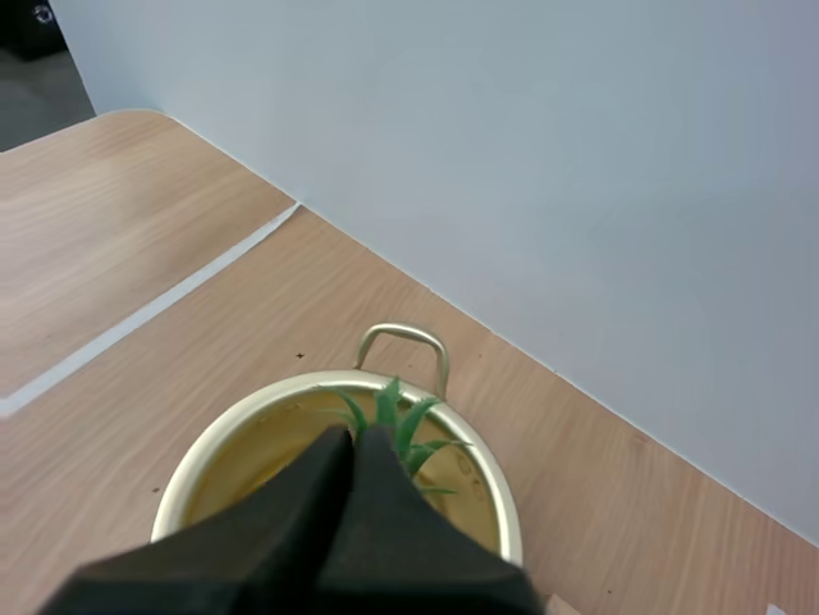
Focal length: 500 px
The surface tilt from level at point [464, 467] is 75°.
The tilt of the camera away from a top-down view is 39°.
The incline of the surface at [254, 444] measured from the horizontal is 81°.
